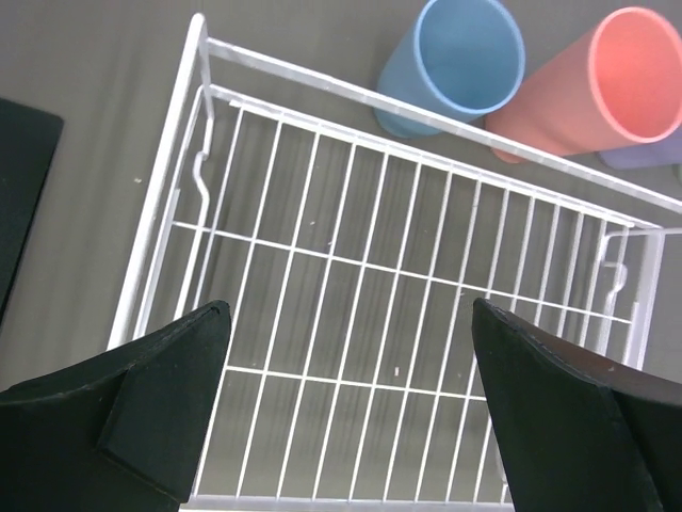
how far away is the surface at (x=632, y=399) from the surface at (x=38, y=441)
Measure in mm. Digits only.
89
What's the additional depth of the surface at (x=516, y=120) compared with the surface at (x=38, y=441), in mm? Digits only.
271
What's the depth of the surface at (x=459, y=310) in this frame, in mm? Digits only.
367
Give me the difference in range between the surface at (x=368, y=124) and the surface at (x=632, y=399), the first being farther. Measure in mm. Digits only.
283
The surface at (x=50, y=219) nearer to the lens than the surface at (x=488, y=169)?
yes
How much is the distance from the surface at (x=488, y=169) to the surface at (x=516, y=120), in mm? Digits only.
56
